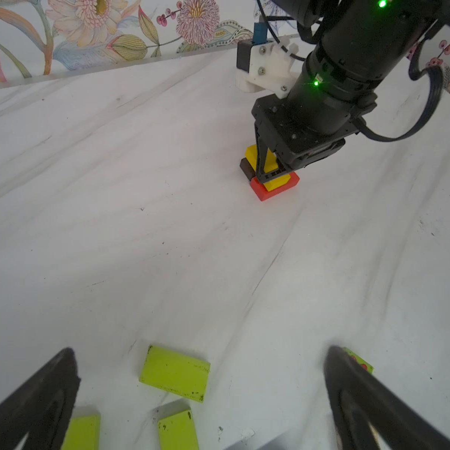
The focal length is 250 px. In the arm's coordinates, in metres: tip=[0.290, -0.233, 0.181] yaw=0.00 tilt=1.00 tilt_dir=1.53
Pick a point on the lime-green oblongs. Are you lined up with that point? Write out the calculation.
Lime-green oblongs: pixel (174, 374)
Going straight down, the gripper lands at: (187, 372)
Offset right in the picture ≈ -0.012 m
Offset up in the picture ≈ -0.001 m
Picture right, in the arm's axes = (cos(yaw), sin(yaw)) = (cos(0.00), sin(0.00)) = (1.000, 0.000)
Picture up, in the arm's axes = (-sin(yaw), cos(yaw)) = (0.000, 1.000)
Move = offset right * picture right + offset up * picture up = -0.012 * (1.000, 0.000) + (-0.001) * (0.000, 1.000) = (-0.012, -0.001) m
New position = tip + move = (0.290, -0.233) + (-0.012, -0.001) = (0.278, -0.234) m
Length of the move = sqrt((-0.012)^2 + (-0.001)^2) = 0.012 m
Lined up (within 0.02 m)? 0.012 < 0.02, so yes
